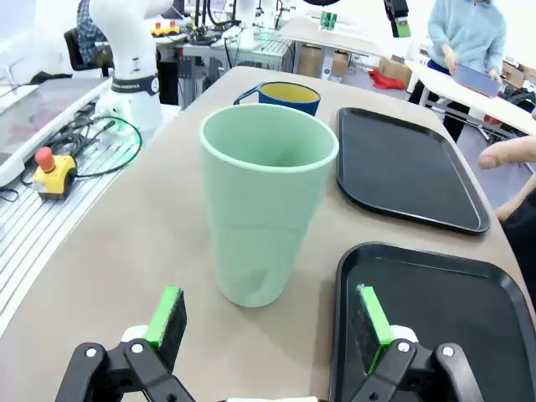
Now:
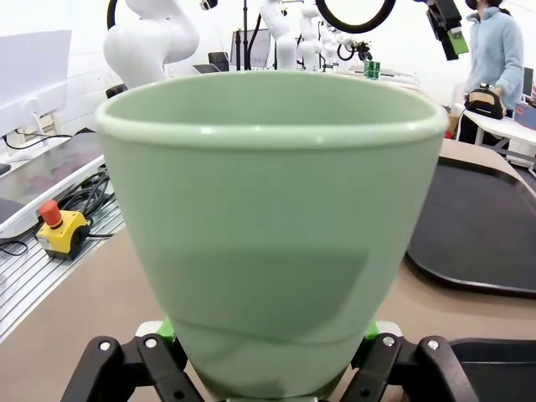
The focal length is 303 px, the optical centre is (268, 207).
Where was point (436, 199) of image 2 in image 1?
[370, 148]
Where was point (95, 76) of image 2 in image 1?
[54, 21]
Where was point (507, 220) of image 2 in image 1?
[427, 169]
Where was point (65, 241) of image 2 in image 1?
[60, 183]
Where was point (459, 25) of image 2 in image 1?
[406, 15]
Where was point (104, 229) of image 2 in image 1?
[88, 170]
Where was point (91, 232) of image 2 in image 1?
[78, 173]
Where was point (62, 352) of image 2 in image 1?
[104, 261]
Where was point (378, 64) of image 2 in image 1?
[335, 15]
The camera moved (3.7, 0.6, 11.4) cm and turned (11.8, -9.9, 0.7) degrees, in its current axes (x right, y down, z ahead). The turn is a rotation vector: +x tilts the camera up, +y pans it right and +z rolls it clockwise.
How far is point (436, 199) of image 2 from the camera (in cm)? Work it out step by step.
Match in image 1: (370, 148)
Lens distortion: too large to triangulate
Depth ~ 37.2 cm
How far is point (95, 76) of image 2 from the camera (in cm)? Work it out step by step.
Match in image 1: (54, 21)
Lens distortion: too large to triangulate
Depth ~ 243.9 cm
